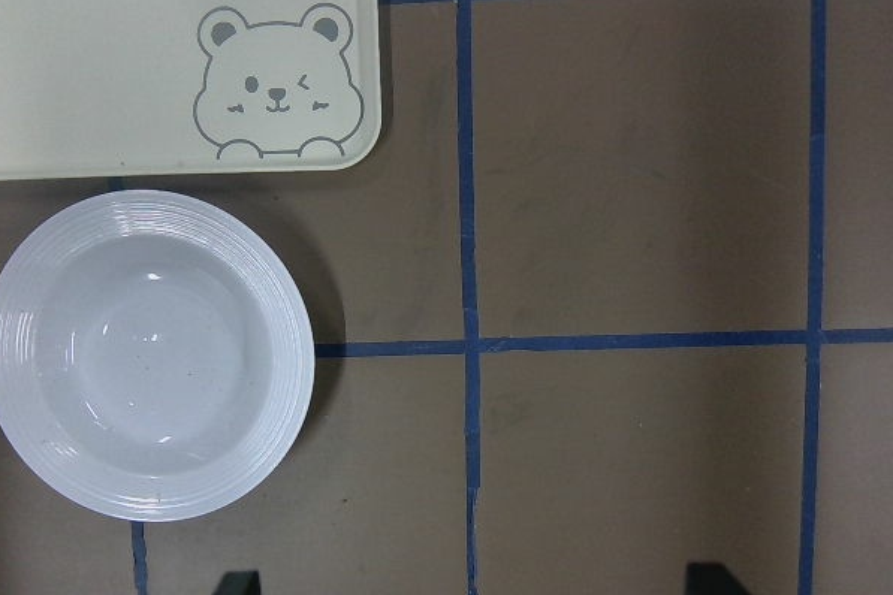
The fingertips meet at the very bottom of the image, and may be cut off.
In this picture, the white round plate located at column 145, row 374 is left of the gripper or right? Left
Robot self-check: advance 20 inches in gripper direction; still short of the white round plate? True or false? False
